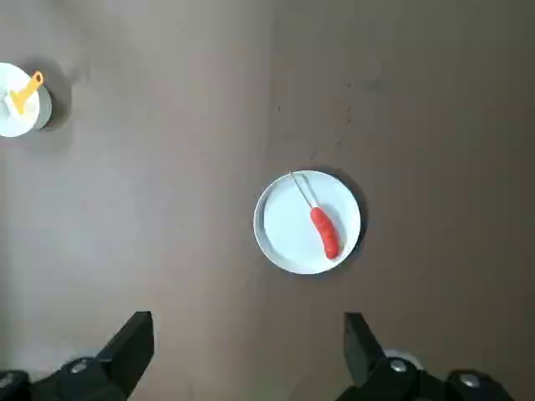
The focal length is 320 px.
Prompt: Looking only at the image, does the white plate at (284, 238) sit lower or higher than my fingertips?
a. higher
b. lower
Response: a

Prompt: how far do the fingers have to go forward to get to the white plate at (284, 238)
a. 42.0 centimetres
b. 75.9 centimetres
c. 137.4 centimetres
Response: a

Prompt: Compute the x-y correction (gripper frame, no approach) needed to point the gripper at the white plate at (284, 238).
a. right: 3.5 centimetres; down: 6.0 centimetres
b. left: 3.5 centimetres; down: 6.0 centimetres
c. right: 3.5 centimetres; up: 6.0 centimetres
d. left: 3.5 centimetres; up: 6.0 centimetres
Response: a

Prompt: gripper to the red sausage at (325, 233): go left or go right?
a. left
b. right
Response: b

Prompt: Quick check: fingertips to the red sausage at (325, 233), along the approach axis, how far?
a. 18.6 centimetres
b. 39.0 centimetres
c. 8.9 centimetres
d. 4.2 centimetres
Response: b

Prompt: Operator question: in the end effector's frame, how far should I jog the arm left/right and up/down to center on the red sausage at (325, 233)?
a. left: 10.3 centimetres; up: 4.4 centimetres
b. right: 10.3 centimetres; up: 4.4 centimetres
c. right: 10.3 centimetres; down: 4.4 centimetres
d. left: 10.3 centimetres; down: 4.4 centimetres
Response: c

